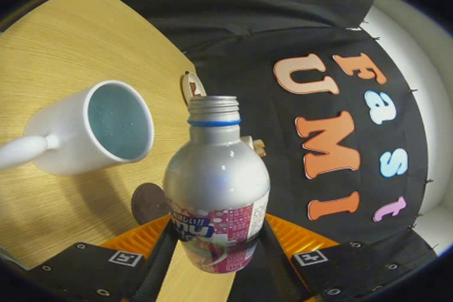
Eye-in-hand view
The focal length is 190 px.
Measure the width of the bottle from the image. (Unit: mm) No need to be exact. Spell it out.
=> sixty-three millimetres
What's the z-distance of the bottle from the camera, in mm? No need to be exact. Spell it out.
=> ninety-seven millimetres
